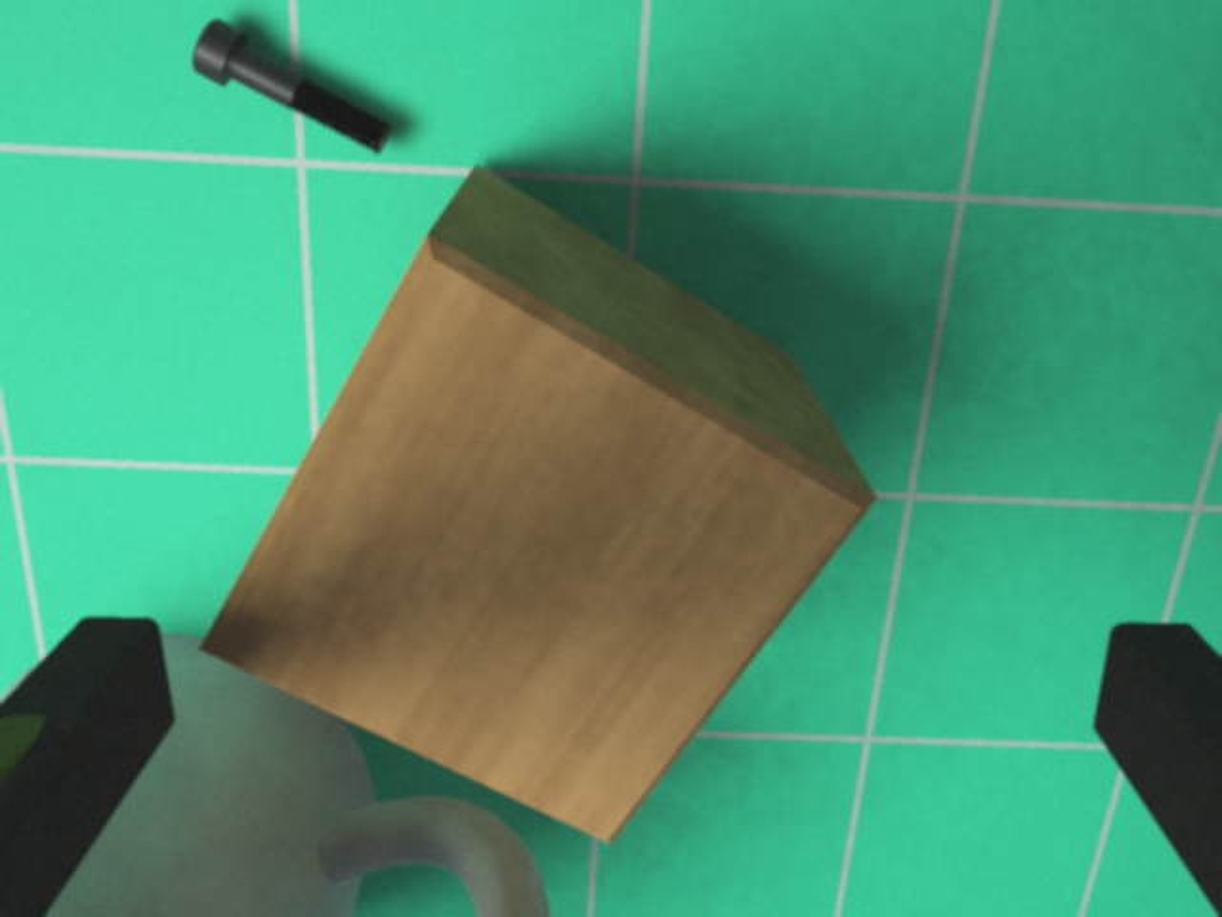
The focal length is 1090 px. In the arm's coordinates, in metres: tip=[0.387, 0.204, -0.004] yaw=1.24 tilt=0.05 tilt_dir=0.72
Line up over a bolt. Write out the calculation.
Bolt: pixel (283, 85)
Spot straight below the gripper: (629, 650)
Gap right in the picture ~ -0.044 m
Gap up in the picture ~ 0.058 m
Picture right, in the arm's axes = (cos(yaw), sin(yaw)) = (cos(1.24), sin(1.24)) = (0.325, 0.946)
Picture up, in the arm's axes = (-sin(yaw), cos(yaw)) = (-0.946, 0.325)
Move = gap right * picture right + gap up * picture up = -0.044 * (0.325, 0.946) + 0.058 * (-0.946, 0.325) = (-0.069, -0.023) m
Target = tip + move = (0.387, 0.204) + (-0.069, -0.023) = (0.318, 0.181) m
Distance to move = sqrt((-0.069)**2 + (-0.023)**2) = 0.073 m
Lined up to begin with (within 0.02 m)? 0.073 >= 0.02, so no
